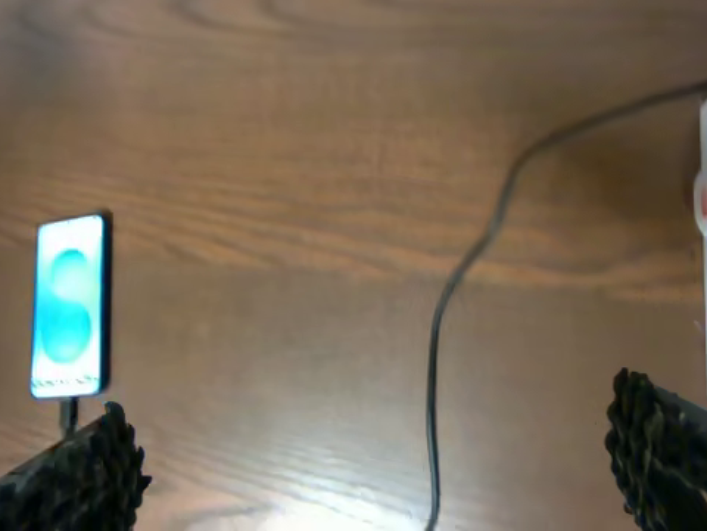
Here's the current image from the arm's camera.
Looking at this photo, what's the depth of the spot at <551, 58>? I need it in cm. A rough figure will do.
36 centimetres
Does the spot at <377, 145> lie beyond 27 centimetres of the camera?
yes
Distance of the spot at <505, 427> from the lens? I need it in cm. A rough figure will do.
32 centimetres
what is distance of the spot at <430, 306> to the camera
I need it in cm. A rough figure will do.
35 centimetres
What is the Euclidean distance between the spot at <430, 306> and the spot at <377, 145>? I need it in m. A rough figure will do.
0.13 metres
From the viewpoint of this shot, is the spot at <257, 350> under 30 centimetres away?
no
